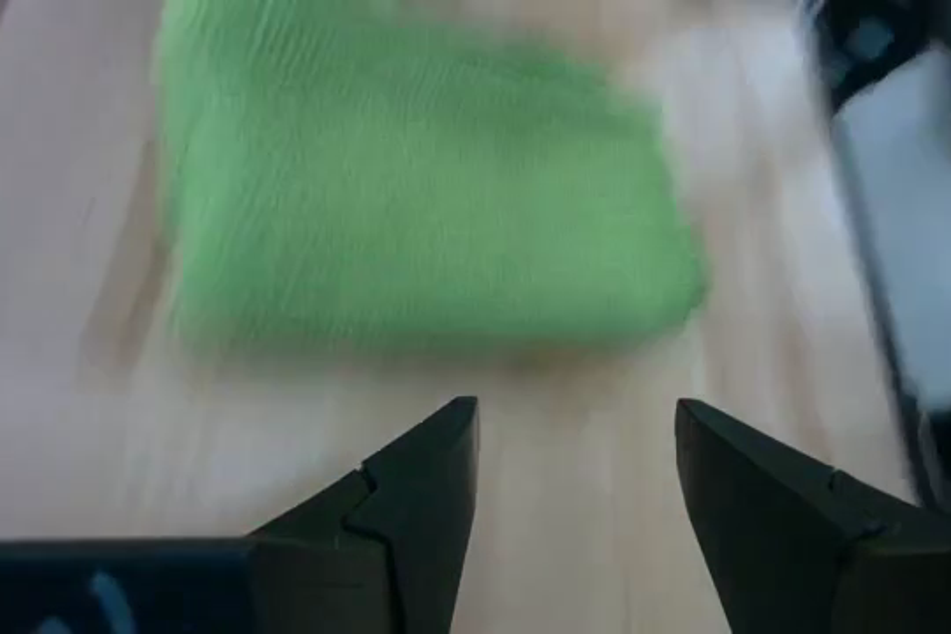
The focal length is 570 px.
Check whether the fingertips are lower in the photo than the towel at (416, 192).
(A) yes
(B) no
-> (A)
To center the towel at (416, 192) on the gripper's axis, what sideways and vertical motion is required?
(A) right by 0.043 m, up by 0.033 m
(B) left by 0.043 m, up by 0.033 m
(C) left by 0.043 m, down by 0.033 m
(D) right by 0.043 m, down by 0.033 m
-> (B)
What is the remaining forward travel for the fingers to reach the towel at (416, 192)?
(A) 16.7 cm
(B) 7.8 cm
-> (B)
